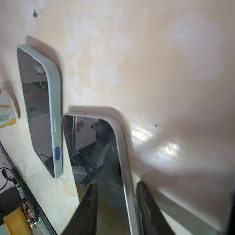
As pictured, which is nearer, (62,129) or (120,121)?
(120,121)

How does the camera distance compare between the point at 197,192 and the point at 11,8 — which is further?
the point at 11,8

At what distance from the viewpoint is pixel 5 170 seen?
61.8 centimetres

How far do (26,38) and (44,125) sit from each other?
91 mm

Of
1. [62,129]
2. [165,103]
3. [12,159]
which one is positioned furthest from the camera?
[12,159]

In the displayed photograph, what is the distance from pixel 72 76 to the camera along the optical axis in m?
0.114

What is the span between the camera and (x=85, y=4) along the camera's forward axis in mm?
81

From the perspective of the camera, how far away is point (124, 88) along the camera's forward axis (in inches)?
3.22

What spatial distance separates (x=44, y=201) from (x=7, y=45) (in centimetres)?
31.6

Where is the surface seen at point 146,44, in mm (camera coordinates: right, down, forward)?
(14, -33, 65)

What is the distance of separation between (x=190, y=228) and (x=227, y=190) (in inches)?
1.37

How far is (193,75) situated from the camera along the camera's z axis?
0.057 metres

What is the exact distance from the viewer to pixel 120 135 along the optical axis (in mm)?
94

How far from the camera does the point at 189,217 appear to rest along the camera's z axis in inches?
3.17

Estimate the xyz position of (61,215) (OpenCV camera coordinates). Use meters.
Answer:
(-0.106, 0.172, 0.272)

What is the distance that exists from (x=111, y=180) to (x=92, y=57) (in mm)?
85

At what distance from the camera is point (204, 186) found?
6.9 cm
